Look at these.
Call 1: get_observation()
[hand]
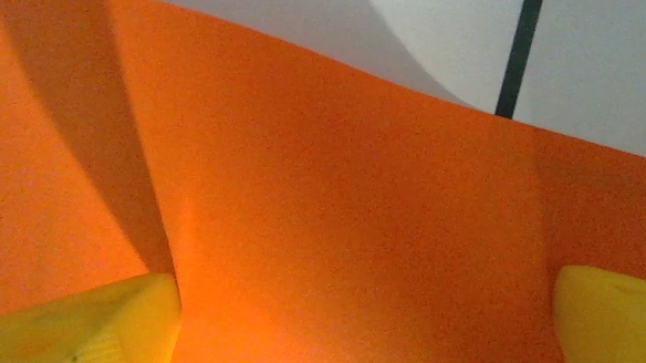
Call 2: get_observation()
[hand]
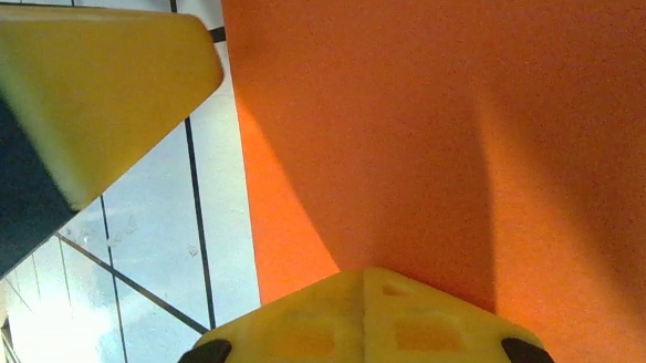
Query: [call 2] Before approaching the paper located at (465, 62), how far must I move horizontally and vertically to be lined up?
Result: Correction is 0.02 m right and 0.05 m up.
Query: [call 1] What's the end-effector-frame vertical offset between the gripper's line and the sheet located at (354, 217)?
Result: A correction of 0.01 m up.
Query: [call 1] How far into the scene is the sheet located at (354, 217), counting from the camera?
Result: The camera is 0.10 m from the sheet located at (354, 217).
